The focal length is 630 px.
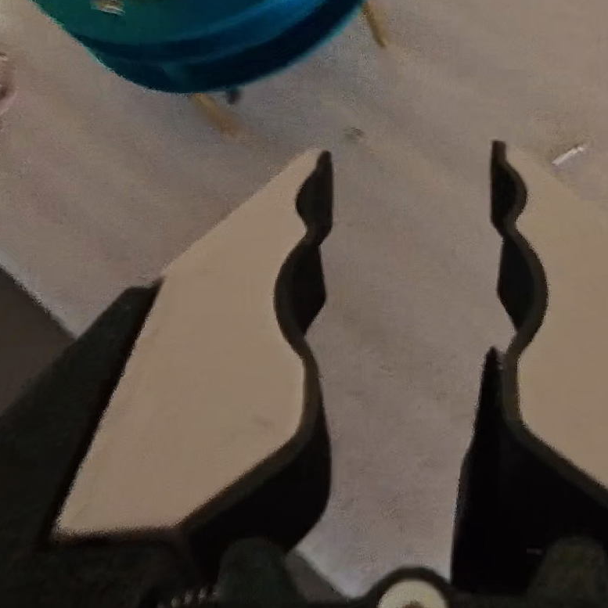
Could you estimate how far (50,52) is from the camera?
28.8 centimetres

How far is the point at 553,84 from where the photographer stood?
0.214 metres

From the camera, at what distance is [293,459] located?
7.3 cm

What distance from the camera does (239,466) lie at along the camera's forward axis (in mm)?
73

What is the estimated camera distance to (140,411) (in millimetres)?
81

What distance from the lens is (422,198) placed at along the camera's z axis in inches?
8.74

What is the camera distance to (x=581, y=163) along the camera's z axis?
0.205 metres

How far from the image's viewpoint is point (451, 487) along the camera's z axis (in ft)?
0.663

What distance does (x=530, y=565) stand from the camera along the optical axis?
0.613 feet

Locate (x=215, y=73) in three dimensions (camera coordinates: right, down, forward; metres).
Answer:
(-0.025, -0.073, 0.196)
